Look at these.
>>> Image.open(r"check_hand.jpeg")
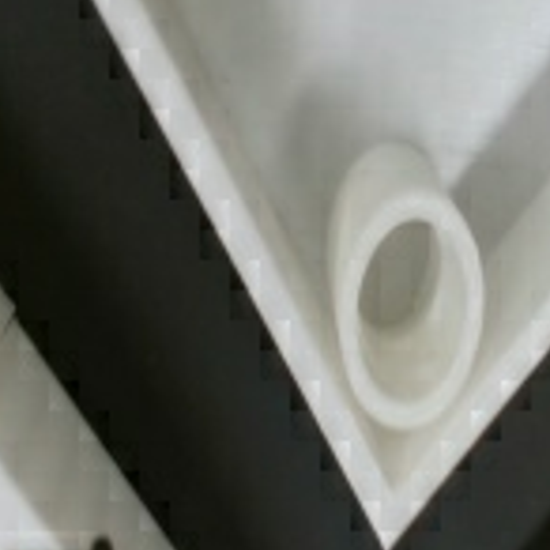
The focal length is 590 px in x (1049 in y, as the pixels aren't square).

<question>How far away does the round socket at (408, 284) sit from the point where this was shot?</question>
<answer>15.6 centimetres</answer>
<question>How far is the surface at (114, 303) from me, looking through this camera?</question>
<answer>15.3 centimetres</answer>
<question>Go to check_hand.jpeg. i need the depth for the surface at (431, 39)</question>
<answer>13.9 centimetres</answer>
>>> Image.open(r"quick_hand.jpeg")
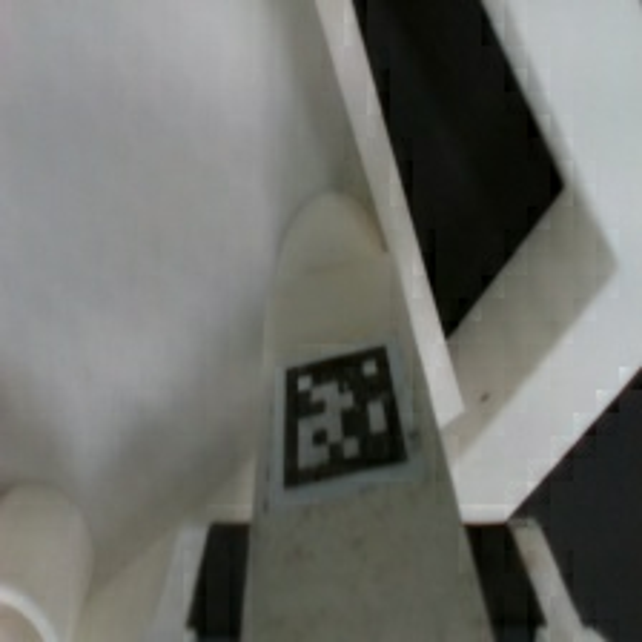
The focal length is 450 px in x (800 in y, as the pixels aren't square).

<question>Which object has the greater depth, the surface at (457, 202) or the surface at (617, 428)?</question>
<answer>the surface at (617, 428)</answer>
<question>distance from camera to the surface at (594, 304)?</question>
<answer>11.5 centimetres</answer>
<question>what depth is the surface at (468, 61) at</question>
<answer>12.3 centimetres</answer>
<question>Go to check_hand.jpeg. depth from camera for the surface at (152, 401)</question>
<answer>15.9 centimetres</answer>
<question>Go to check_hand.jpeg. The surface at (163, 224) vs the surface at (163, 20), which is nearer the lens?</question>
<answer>the surface at (163, 20)</answer>
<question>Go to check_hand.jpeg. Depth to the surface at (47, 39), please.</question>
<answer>13.9 centimetres</answer>
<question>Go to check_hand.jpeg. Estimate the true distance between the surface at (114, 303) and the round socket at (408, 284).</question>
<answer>7.5 centimetres</answer>
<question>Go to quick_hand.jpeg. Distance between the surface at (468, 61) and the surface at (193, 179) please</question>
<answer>7.9 centimetres</answer>
